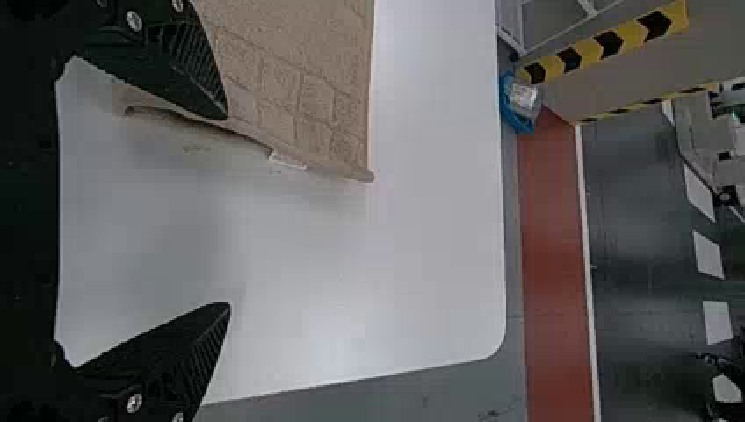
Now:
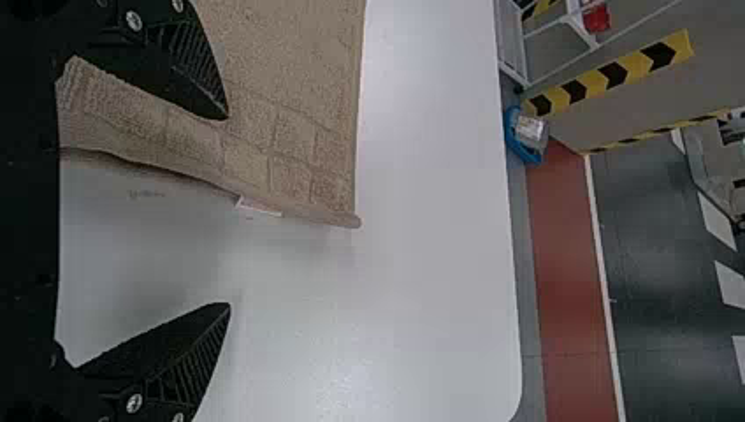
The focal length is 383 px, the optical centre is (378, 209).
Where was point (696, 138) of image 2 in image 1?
[686, 110]
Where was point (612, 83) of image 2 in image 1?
[606, 53]
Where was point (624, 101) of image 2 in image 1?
[618, 71]
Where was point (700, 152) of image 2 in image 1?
[688, 124]
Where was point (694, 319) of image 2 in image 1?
[669, 285]
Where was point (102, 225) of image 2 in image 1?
[163, 173]
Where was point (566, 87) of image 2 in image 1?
[561, 55]
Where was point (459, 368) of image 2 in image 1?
[453, 308]
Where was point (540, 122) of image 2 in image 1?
[533, 90]
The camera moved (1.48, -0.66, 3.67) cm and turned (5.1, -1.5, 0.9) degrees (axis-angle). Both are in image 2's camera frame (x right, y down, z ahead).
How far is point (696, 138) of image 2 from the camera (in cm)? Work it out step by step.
Match in image 1: (686, 110)
Lens distortion: small
Corrected for the turn = (686, 110) rotated by (-5.1, 1.5, -0.9) degrees = (695, 139)
Parallax in x = 695 - 696 = -1 px, too small to triangulate
Estimated depth ≈ 529.9 cm
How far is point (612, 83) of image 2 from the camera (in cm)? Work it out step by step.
Match in image 1: (606, 53)
Lens distortion: small
Corrected for the turn = (606, 53) rotated by (-5.1, 1.5, -0.9) degrees = (610, 86)
Parallax in y = 86 - 83 = 3 px, too small to triangulate
Estimated depth ≈ 188.4 cm
